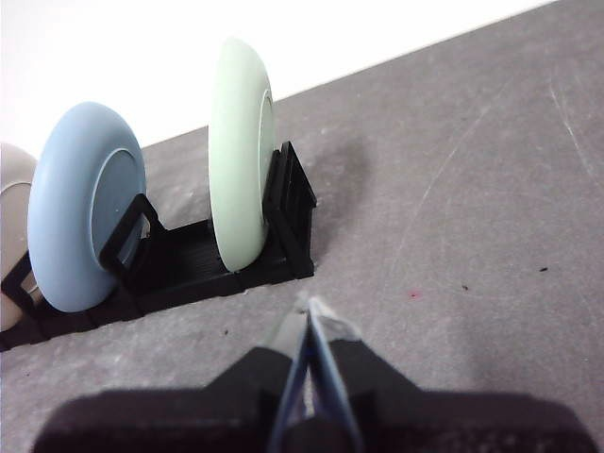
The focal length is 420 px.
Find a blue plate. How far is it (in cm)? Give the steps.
Pixel: (89, 176)
Edges: (51, 304), (112, 110)
Size in pixels = √((112 - 51)² + (304 - 110)²) = 203 px
Physical size ≈ 17.9 cm
Depth = focal length × physical size / size in pixels = 420 × 17.9 / 203 = 37.0 cm
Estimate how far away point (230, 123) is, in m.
0.29
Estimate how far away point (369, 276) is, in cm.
35.0
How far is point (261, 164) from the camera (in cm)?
32.9
